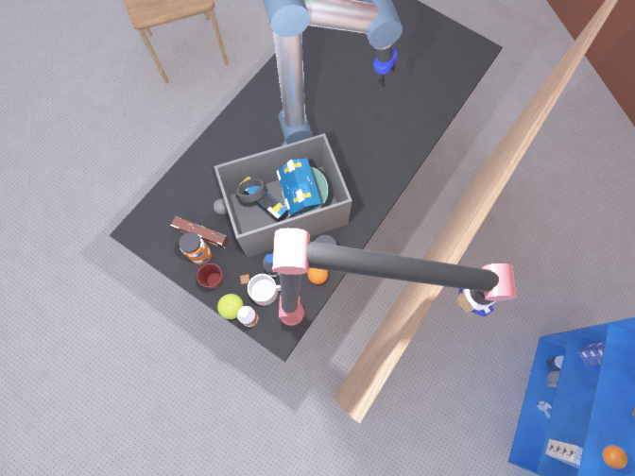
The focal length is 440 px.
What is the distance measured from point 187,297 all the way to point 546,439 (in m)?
1.824

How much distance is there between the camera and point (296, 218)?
4.566ft

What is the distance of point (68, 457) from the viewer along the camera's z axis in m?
2.127

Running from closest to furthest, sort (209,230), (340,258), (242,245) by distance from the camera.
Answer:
(340,258), (242,245), (209,230)

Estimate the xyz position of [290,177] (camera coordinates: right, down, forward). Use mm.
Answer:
(-87, -196, 1430)

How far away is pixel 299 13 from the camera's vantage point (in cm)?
101.0

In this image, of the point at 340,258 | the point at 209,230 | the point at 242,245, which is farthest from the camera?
the point at 209,230

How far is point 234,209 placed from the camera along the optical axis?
5.366 feet

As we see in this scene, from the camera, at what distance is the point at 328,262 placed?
800mm

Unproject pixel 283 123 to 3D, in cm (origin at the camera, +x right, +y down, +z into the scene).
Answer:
(-11.3, -38.7, 150.0)

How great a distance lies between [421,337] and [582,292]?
0.937 meters

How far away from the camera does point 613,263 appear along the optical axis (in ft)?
7.902

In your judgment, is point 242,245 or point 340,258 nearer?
point 340,258

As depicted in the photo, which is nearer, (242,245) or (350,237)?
(242,245)

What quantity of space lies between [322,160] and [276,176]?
18.1 centimetres

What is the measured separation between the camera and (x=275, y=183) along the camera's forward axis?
1.667 meters

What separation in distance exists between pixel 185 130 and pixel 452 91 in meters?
1.594

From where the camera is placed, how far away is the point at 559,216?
2.496 m

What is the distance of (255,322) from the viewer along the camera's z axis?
1.489 meters

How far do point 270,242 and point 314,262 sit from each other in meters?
0.734

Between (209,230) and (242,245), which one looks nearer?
(242,245)

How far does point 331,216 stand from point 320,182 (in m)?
0.128

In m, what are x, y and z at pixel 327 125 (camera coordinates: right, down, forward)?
(0.039, -0.446, 1.749)
